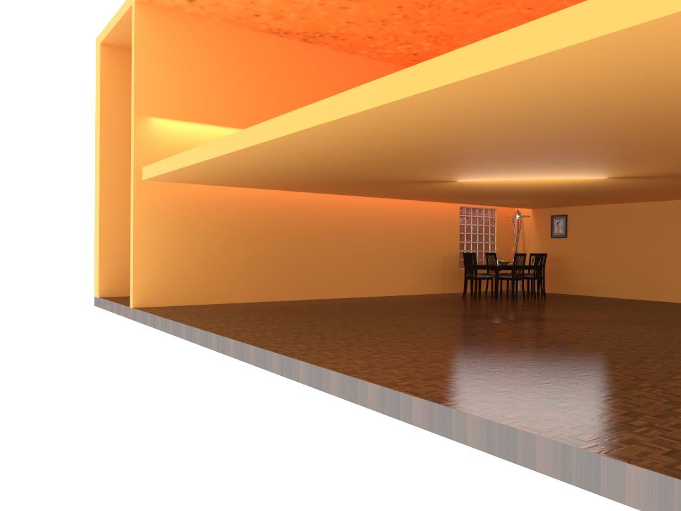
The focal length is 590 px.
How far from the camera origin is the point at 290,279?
950 centimetres

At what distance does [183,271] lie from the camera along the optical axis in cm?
850

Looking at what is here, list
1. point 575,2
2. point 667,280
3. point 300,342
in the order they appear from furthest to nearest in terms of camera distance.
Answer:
point 667,280 → point 575,2 → point 300,342

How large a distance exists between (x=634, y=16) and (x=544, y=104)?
1239 millimetres

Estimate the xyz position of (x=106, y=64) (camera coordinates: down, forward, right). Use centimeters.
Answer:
(-317, 978, -388)

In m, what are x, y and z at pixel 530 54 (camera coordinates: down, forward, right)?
(-0.92, 2.70, 0.87)

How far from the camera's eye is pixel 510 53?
2797mm

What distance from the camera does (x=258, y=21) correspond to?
8.73m

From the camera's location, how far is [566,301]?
9.97 m

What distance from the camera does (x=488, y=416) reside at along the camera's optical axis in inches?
116

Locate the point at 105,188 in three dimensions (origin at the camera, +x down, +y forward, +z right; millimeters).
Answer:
(-1111, 9801, -3907)

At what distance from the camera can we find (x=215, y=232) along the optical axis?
28.8 feet

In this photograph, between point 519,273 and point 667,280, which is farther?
point 519,273

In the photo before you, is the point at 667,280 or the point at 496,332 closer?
the point at 496,332

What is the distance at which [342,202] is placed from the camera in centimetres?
1006

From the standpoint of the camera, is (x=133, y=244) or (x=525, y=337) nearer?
(x=525, y=337)

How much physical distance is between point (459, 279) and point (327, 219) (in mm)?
3313

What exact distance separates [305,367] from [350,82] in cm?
694

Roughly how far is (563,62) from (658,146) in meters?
2.67

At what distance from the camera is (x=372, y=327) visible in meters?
6.30

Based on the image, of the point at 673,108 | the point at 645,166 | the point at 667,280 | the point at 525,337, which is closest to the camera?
the point at 673,108

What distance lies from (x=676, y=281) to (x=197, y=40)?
338 inches

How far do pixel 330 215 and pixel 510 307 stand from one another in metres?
3.27
